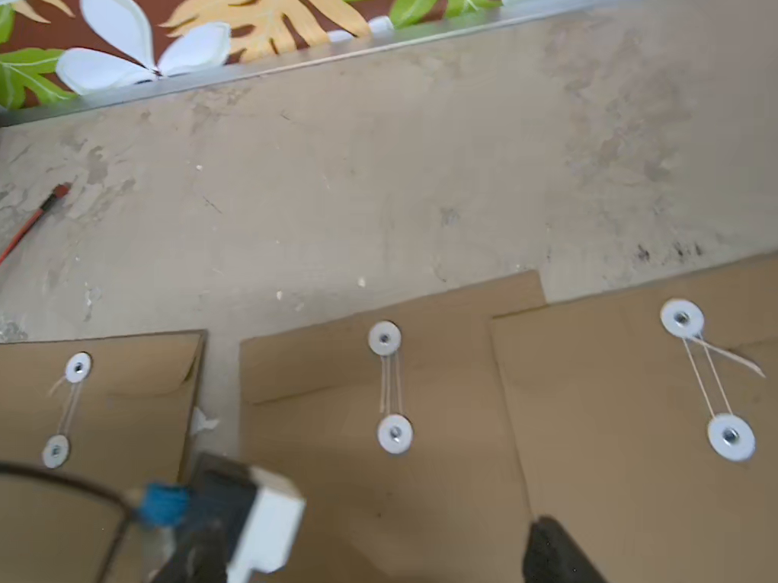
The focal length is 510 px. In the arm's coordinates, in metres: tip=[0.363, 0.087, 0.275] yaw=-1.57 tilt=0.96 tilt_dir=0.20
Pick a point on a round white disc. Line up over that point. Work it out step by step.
Round white disc: at (386, 332)
Spot straight below the gripper: (482, 539)
Error right in the image: about -0.060 m
Error up in the image: about 0.129 m
Image right, in the arm's axes = (cos(yaw), sin(yaw)) = (cos(-1.57), sin(-1.57)) = (0.001, -1.000)
Image up, in the arm's axes = (-sin(yaw), cos(yaw)) = (1.000, 0.001)
Move = error right * image right + error up * image up = -0.060 * (0.001, -1.000) + 0.129 * (1.000, 0.001) = (0.129, 0.060) m
Goal = tip + move = (0.363, 0.087) + (0.129, 0.060) = (0.492, 0.147) m
Length of the move = sqrt(0.129^2 + 0.060^2) = 0.142 m
Lined up already (within 0.02 m)? 0.142 >= 0.02, so no
